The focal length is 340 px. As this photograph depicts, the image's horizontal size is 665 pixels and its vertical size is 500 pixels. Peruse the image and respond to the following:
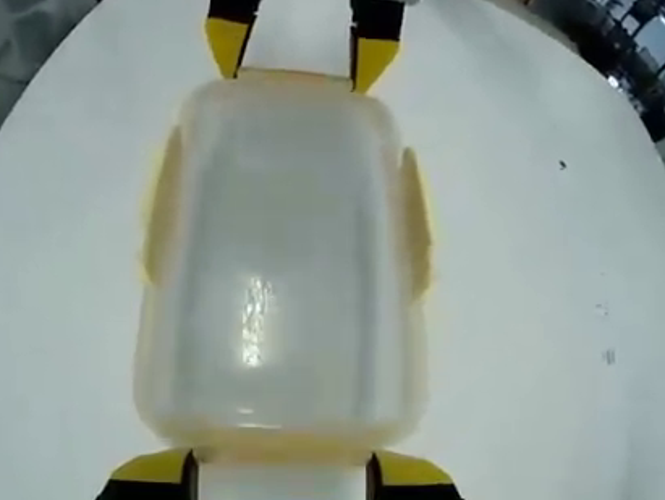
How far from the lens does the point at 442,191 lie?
0.256 meters

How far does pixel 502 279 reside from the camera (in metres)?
0.239

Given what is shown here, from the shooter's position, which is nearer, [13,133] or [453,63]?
[13,133]

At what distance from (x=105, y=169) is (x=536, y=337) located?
345 mm

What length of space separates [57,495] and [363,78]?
299mm

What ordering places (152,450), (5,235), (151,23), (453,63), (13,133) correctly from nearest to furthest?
(152,450) → (5,235) → (13,133) → (151,23) → (453,63)

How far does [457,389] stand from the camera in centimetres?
19.8

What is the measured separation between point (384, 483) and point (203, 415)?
111mm

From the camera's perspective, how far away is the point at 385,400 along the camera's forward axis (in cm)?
17.9

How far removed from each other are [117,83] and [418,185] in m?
0.272

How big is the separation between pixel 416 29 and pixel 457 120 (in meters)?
0.175

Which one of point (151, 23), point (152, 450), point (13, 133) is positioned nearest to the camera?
point (152, 450)

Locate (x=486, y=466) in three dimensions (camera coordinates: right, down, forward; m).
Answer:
(0.112, 0.139, 0.182)

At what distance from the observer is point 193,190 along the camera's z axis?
0.673 ft

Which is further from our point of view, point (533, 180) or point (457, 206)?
point (533, 180)

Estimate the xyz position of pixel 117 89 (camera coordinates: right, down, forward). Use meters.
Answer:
(-0.179, -0.152, 0.236)

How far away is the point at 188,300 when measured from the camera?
176 mm

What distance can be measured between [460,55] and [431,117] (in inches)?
6.58

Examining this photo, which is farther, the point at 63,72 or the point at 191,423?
the point at 63,72

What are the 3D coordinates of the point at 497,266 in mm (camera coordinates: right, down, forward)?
(127, 8, 242)

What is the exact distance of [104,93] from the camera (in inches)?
9.13

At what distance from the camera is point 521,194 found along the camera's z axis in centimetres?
28.2

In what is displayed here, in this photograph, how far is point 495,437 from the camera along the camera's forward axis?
0.191 m
